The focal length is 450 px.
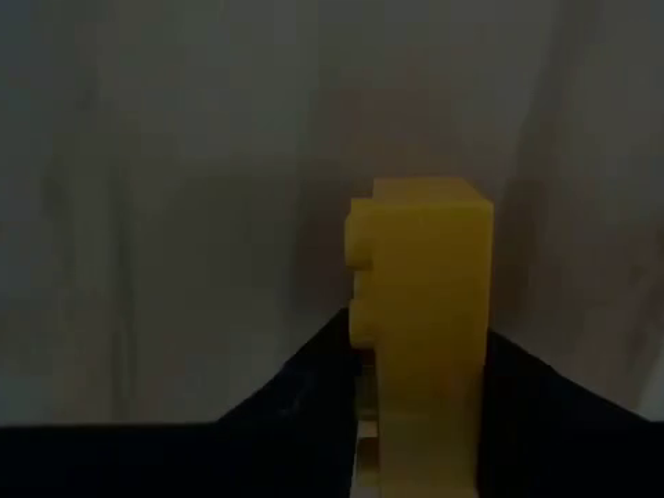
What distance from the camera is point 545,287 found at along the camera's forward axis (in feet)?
0.323

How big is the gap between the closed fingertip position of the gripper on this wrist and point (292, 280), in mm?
31

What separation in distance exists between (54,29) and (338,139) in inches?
2.58

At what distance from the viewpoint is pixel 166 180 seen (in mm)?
107

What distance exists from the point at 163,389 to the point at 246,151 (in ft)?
0.227

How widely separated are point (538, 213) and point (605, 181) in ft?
0.048

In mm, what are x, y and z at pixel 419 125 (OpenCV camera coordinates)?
(19, -26, 93)

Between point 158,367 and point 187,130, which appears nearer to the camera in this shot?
point 187,130

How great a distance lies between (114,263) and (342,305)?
5.8 centimetres

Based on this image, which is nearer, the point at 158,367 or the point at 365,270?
the point at 365,270

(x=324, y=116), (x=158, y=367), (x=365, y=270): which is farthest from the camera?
(x=158, y=367)

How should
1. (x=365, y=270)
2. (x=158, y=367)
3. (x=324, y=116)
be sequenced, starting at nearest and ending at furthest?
(x=365, y=270)
(x=324, y=116)
(x=158, y=367)

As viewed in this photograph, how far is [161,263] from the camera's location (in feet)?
0.372

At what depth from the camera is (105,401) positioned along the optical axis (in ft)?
0.424

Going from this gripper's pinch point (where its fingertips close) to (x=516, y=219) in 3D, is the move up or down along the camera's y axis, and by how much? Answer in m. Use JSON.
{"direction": "up", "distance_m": 0.026}

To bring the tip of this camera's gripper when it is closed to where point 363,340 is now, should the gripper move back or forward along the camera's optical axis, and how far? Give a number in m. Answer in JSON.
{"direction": "back", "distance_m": 0.031}

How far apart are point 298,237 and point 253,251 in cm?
1.1

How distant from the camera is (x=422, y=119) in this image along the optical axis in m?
0.093

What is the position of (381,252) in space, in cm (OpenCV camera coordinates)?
(0.8, 0.1, 7.2)

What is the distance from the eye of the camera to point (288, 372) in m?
0.073

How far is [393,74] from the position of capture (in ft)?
0.299

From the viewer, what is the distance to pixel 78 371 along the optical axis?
0.418 feet

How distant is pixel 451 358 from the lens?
0.075 m

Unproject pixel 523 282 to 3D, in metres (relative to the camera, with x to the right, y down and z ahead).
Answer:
(0.044, 0.008, 0.099)

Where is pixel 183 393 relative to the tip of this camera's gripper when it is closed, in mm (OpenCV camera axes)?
(-59, 20, 16)

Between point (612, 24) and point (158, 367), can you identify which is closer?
point (612, 24)

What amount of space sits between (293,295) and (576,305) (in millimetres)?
66
